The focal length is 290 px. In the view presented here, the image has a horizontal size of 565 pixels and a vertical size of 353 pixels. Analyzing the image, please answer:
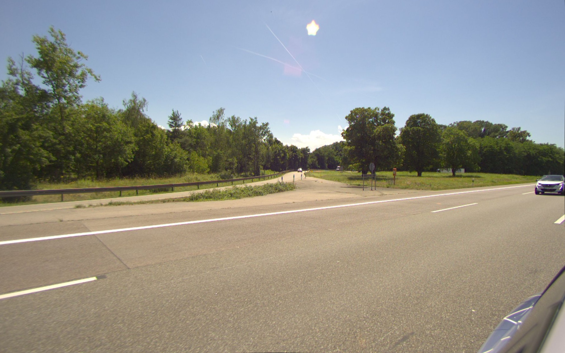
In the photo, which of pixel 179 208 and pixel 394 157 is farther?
pixel 394 157

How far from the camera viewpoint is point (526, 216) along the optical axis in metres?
10.1

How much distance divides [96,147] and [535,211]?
39.6 metres

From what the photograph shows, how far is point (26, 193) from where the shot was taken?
1721cm

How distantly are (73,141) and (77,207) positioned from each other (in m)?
22.0

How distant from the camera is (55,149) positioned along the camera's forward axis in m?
27.6

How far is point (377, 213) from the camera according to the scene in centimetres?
1100

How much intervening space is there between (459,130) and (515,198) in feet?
229

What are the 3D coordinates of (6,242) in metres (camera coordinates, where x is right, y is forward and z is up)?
(-5.96, 6.39, -1.46)

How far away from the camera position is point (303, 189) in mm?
26263

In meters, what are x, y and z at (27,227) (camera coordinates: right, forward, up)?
(-7.04, 8.18, -1.46)

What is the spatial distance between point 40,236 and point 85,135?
29869 mm

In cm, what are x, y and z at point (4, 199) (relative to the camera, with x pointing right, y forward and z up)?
(-1804, 1923, -168)

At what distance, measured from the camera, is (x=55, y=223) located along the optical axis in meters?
8.76

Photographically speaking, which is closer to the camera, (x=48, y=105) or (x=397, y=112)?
(x=48, y=105)

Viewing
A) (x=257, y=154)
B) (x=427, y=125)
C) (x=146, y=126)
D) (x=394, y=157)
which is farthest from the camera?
(x=427, y=125)

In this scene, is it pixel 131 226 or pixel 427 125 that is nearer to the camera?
pixel 131 226

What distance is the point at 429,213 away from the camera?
437 inches

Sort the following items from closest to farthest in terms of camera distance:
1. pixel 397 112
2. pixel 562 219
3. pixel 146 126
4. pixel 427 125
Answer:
1. pixel 562 219
2. pixel 146 126
3. pixel 397 112
4. pixel 427 125

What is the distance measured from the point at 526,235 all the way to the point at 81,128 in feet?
117

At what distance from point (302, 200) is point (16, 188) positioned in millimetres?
20293

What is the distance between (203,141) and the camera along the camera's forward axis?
63884 millimetres

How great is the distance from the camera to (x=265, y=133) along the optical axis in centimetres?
6369
